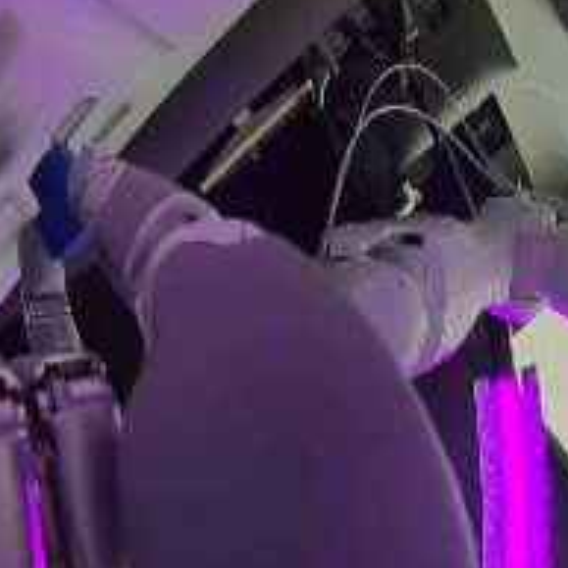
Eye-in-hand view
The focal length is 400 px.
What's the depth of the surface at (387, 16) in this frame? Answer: 25.7 inches
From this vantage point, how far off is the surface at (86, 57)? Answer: 4.5 inches
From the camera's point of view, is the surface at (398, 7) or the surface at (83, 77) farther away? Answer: the surface at (398, 7)
